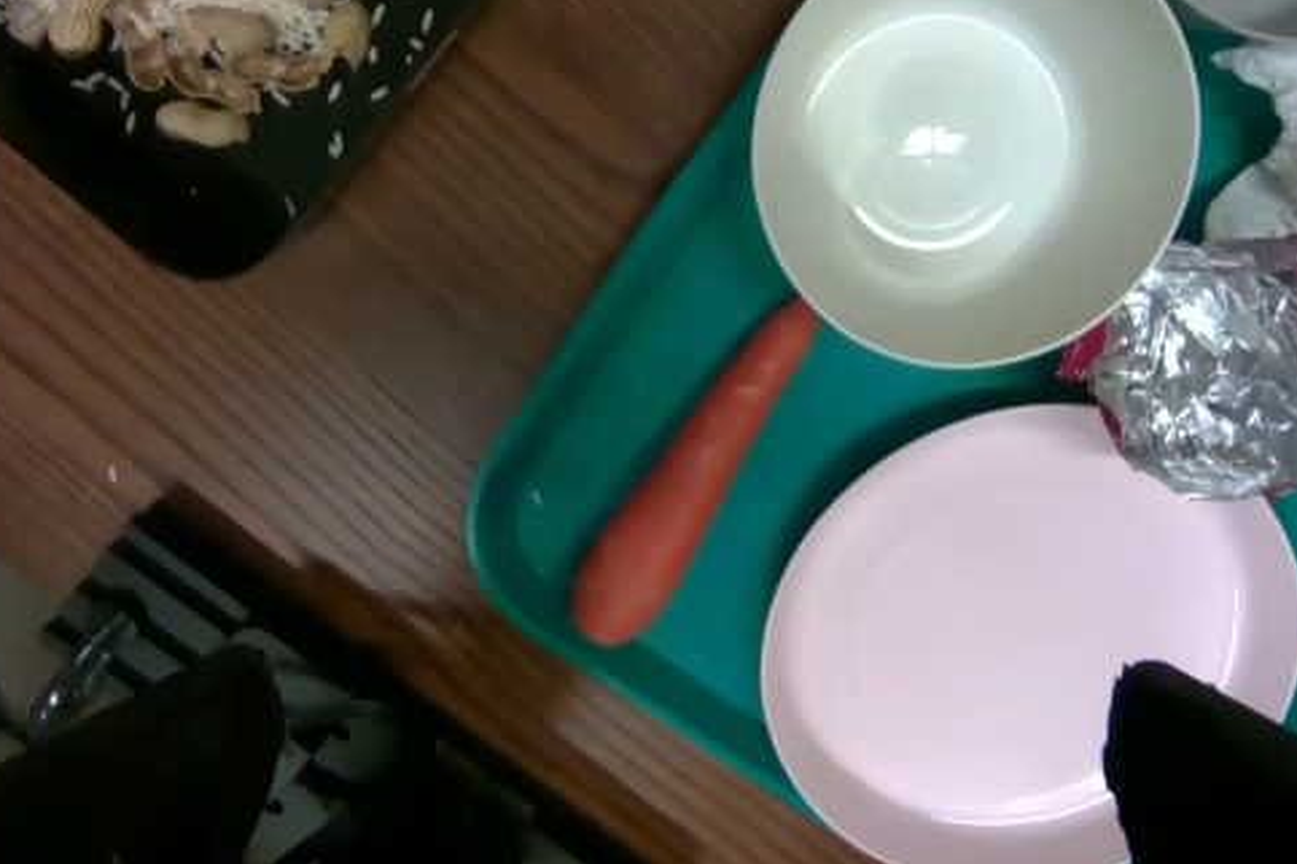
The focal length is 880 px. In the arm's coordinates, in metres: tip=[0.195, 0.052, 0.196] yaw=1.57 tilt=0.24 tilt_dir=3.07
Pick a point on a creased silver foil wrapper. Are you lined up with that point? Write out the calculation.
Creased silver foil wrapper: pixel (1223, 372)
Spot straight below the gripper: (683, 355)
Gap right in the picture ≈ 0.157 m
Gap up in the picture ≈ 0.004 m
Picture right, in the arm's axes = (cos(yaw), sin(yaw)) = (cos(1.57), sin(1.57)) = (0.001, 1.000)
Picture up, in the arm's axes = (-sin(yaw), cos(yaw)) = (-1.000, 0.001)
Move = gap right × picture right + gap up × picture up = 0.157 × (0.001, 1.000) + 0.004 × (-1.000, 0.001) = (-0.004, 0.157) m
New position = tip + move = (0.195, 0.052) + (-0.004, 0.157) = (0.191, 0.209) m
Distance to move = √((-0.004)² + 0.157²) = 0.157 m
Lined up (within 0.02 m)? 0.157 ≥ 0.02, so no
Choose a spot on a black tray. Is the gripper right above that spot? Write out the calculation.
Black tray: pixel (205, 208)
Spot straight below the gripper: (683, 355)
Gap right in the picture ≈ -0.154 m
Gap up in the picture ≈ 0.046 m
Picture right, in the arm's axes = (cos(yaw), sin(yaw)) = (cos(1.57), sin(1.57)) = (0.001, 1.000)
Picture up, in the arm's axes = (-sin(yaw), cos(yaw)) = (-1.000, 0.001)
Move = gap right × picture right + gap up × picture up = -0.154 × (0.001, 1.000) + 0.046 × (-1.000, 0.001) = (-0.046, -0.154) m
New position = tip + move = (0.195, 0.052) + (-0.046, -0.154) = (0.149, -0.102) m
Distance to move = √((-0.046)² + (-0.154)²) = 0.161 m
Lined up (within 0.02 m)? 0.161 ≥ 0.02, so no
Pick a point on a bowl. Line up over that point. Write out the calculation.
Bowl: pixel (978, 111)
Spot straight below the gripper: (683, 355)
Gap right in the picture ≈ 0.091 m
Gap up in the picture ≈ 0.079 m
Picture right, in the arm's axes = (cos(yaw), sin(yaw)) = (cos(1.57), sin(1.57)) = (0.001, 1.000)
Picture up, in the arm's axes = (-sin(yaw), cos(yaw)) = (-1.000, 0.001)
Move = gap right × picture right + gap up × picture up = 0.091 × (0.001, 1.000) + 0.079 × (-1.000, 0.001) = (-0.079, 0.091) m
New position = tip + move = (0.195, 0.052) + (-0.079, 0.091) = (0.116, 0.143) m
Distance to move = √((-0.079)² + 0.091²) = 0.121 m
Already lined up (within 0.02 m)? 0.121 ≥ 0.02, so no
